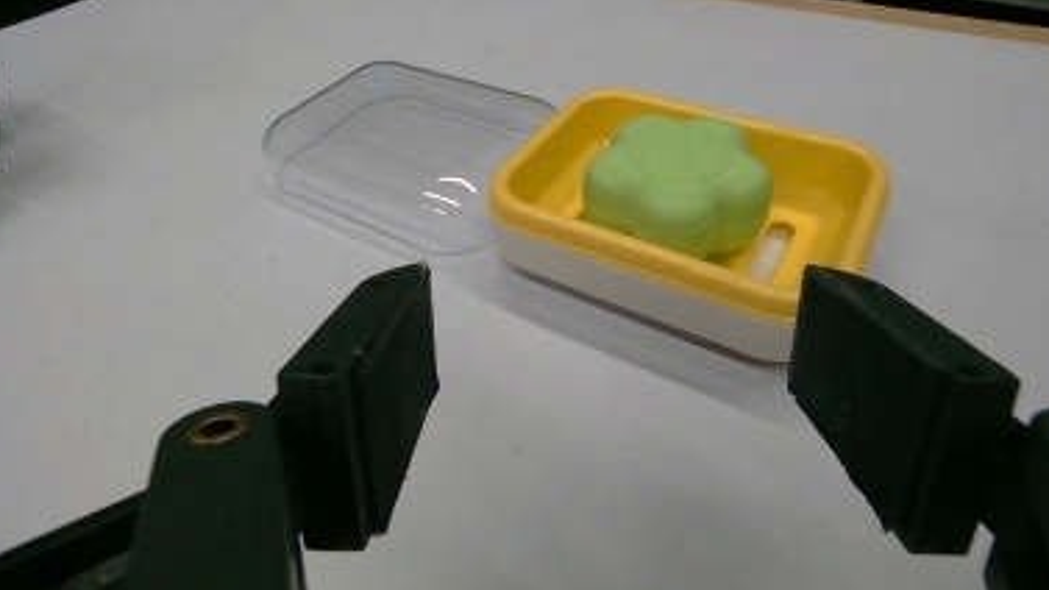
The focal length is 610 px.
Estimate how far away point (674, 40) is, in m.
0.368
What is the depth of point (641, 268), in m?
0.194
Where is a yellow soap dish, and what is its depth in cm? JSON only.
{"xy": [724, 299], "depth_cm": 18.3}
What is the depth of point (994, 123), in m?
0.289
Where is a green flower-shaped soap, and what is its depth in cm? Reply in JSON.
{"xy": [677, 182], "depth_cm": 19.7}
